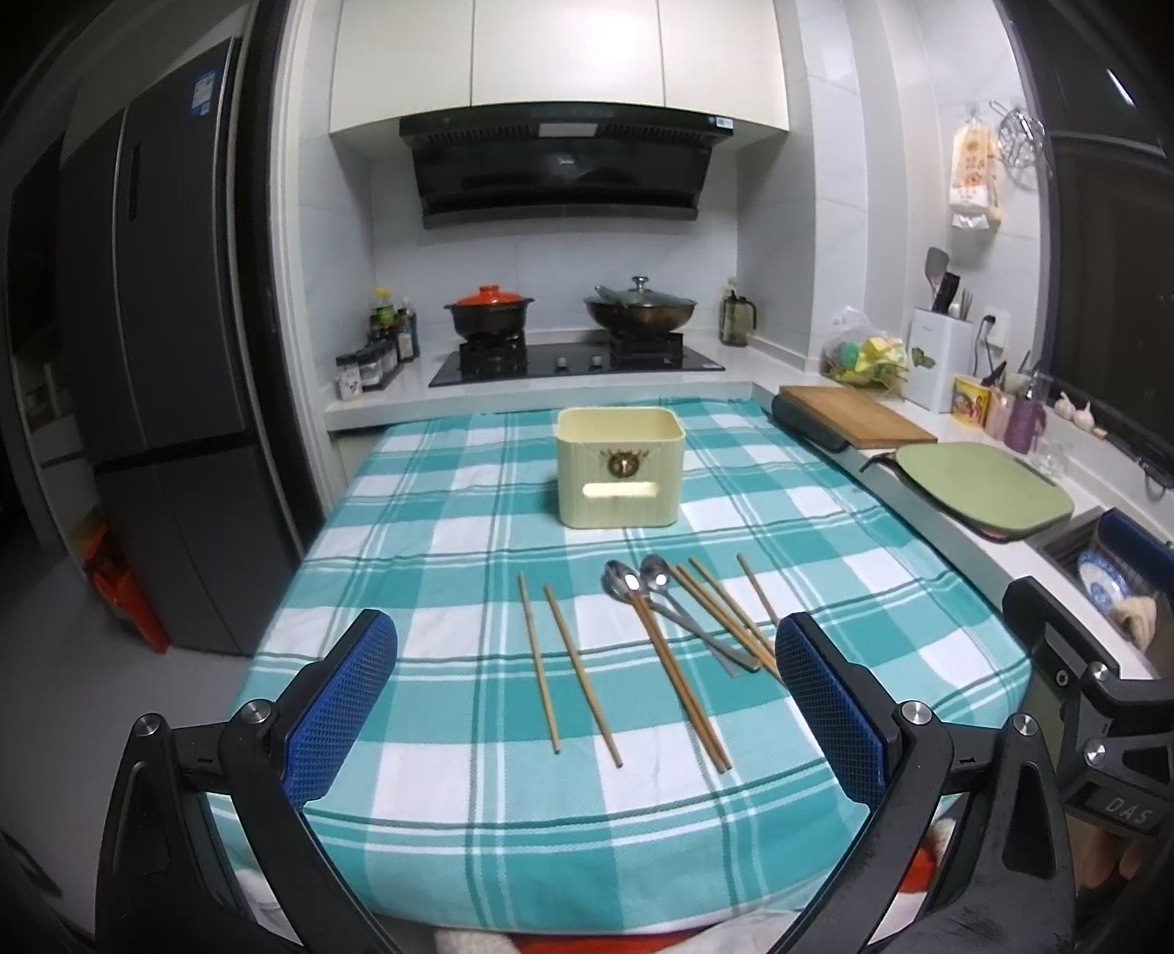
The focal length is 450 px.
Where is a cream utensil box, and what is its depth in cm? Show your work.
Pixel: (621, 459)
Endpoints: (558, 467), (682, 467)
Size in the image = 682 − 558 = 124 px
Actual size ≈ 15.6 cm
Depth = focal length × actual size ÷ size in the image = 450 × 15.6 ÷ 124 = 56.6 cm
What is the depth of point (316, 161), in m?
0.738
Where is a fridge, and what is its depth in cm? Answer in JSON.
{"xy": [218, 508], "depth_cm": 91.5}
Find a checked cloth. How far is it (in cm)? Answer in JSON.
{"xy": [450, 816], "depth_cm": 25.3}
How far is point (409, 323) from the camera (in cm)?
130.7
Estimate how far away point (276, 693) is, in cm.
33.3
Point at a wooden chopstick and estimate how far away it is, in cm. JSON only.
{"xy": [552, 601], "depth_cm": 47.2}
